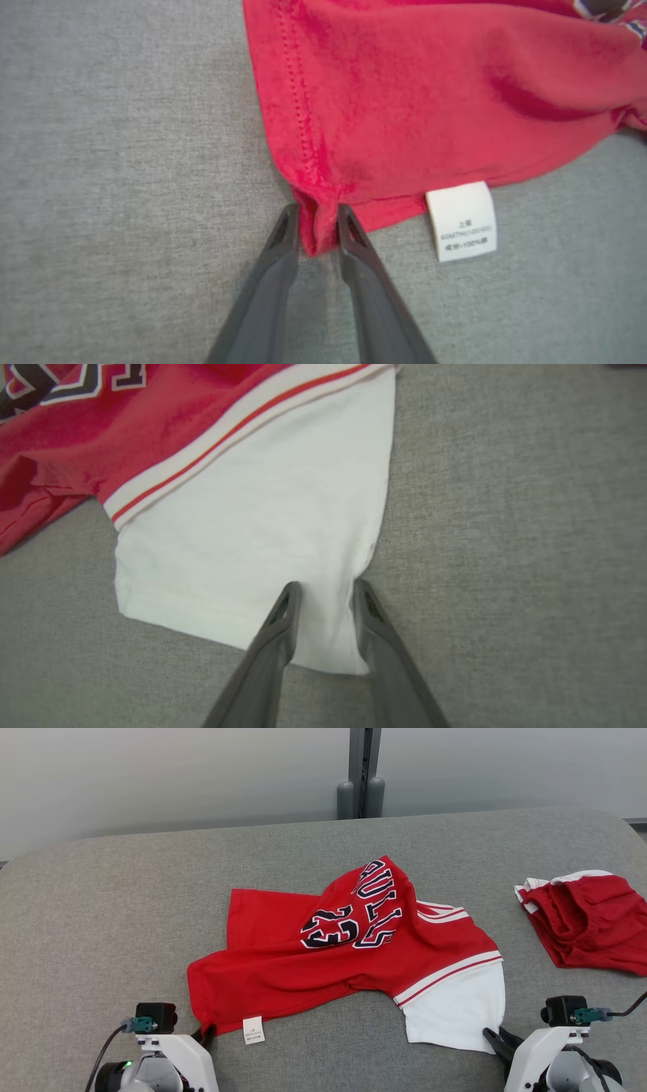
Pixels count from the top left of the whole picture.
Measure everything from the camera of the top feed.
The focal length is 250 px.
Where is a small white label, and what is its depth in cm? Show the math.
Location: (462, 222)
Edges: (456, 186), (471, 258)
Span in pixels = √((471 - 456)² + (258 - 186)²) = 74 px
True span ≈ 3.1 cm
Depth = focal length × true span / span in pixels = 250 × 3.1 / 74 = 10.5 cm
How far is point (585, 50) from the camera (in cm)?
12.1
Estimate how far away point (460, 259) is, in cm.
10.7
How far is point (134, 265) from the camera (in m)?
0.08
